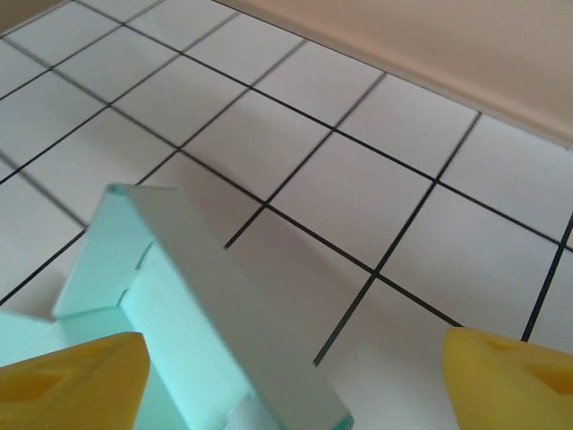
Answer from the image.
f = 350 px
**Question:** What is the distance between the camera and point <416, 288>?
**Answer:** 0.245 m.

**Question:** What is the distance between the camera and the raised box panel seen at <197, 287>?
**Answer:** 0.152 m.

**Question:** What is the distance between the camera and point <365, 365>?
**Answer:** 0.220 m.

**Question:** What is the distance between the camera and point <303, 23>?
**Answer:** 0.413 m.

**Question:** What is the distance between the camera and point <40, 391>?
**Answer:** 0.070 m.

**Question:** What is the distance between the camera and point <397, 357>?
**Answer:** 0.222 m.

